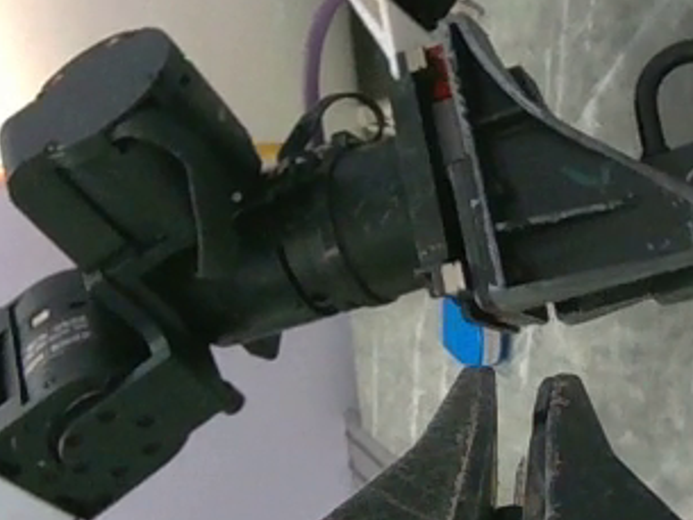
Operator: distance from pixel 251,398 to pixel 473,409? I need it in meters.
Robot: 0.734 m.
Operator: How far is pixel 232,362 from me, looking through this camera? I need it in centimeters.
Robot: 83.4 cm.
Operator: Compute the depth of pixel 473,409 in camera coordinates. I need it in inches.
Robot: 4.7 in.
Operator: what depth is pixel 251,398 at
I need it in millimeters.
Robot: 843 mm.
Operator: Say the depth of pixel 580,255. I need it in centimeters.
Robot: 30.7 cm.
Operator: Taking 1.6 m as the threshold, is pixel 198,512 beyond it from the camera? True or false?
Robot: False.
